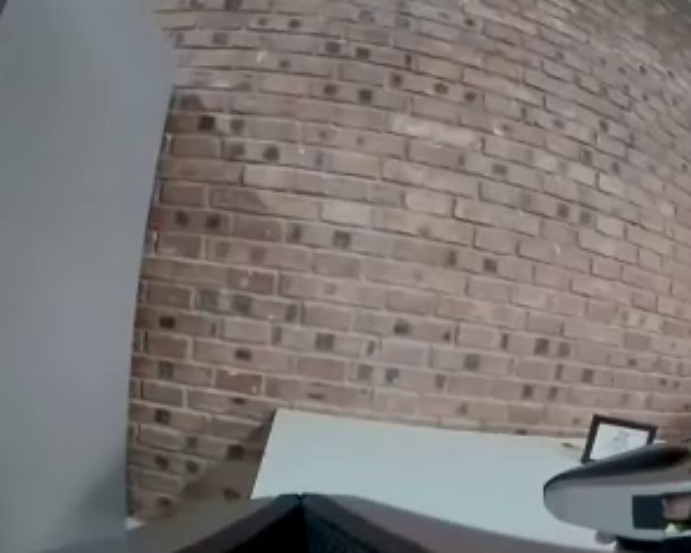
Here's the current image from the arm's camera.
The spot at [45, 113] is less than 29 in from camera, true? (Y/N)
Y.
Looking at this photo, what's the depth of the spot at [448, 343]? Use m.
Roughly 0.832 m.
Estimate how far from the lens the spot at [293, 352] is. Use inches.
The spot at [293, 352] sits about 30.9 in away.
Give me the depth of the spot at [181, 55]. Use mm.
786 mm, roughly.
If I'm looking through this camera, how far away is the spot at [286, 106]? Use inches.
The spot at [286, 106] sits about 32.0 in away.
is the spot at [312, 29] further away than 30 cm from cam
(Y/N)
Y.
